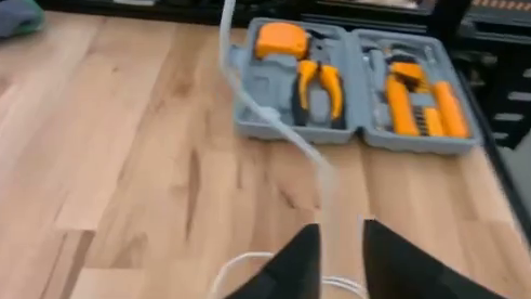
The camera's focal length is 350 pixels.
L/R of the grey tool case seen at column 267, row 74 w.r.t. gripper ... left
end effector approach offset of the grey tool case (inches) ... 12.6
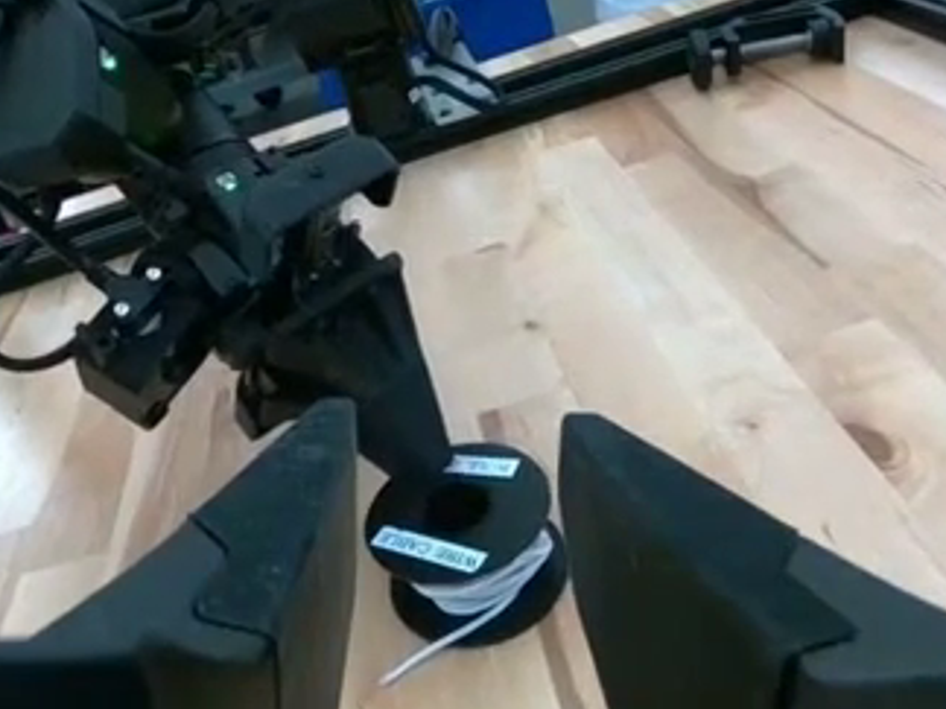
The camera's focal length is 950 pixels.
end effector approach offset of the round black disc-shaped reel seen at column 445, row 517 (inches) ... 7.4
